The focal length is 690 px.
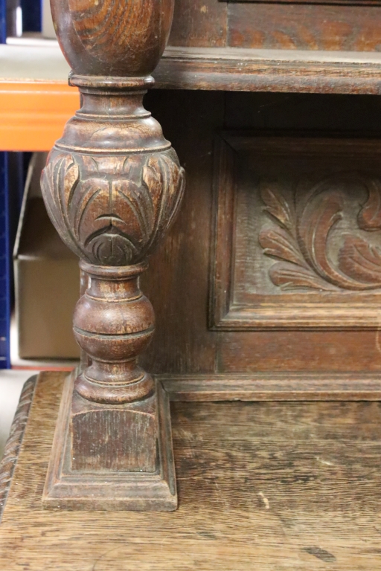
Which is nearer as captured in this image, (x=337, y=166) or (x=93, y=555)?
(x=93, y=555)

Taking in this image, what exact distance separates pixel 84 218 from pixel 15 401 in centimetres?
85

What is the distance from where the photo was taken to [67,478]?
771 mm

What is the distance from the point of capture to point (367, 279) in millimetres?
1030

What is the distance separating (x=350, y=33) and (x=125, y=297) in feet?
1.39

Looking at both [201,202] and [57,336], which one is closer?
[201,202]

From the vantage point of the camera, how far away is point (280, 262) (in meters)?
1.01

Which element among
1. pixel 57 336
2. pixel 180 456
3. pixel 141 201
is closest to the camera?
pixel 141 201

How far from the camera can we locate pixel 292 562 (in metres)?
0.69

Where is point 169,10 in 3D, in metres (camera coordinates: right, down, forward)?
(-0.02, -0.26, 0.66)

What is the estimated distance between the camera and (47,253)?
1.43m

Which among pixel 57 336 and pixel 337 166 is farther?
pixel 57 336

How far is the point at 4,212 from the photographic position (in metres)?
1.52

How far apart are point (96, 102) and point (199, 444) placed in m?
0.46

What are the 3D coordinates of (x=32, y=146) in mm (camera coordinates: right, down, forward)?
(-214, -188, 930)

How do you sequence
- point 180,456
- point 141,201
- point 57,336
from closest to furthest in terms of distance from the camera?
point 141,201 → point 180,456 → point 57,336

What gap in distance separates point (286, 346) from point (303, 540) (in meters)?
0.35

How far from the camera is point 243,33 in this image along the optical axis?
0.83 meters

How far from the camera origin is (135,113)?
679mm

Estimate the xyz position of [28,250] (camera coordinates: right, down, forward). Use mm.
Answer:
(-344, -74, 1461)

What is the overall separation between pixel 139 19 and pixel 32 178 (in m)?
1.16

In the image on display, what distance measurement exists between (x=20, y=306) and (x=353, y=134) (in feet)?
2.65

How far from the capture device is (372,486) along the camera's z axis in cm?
82
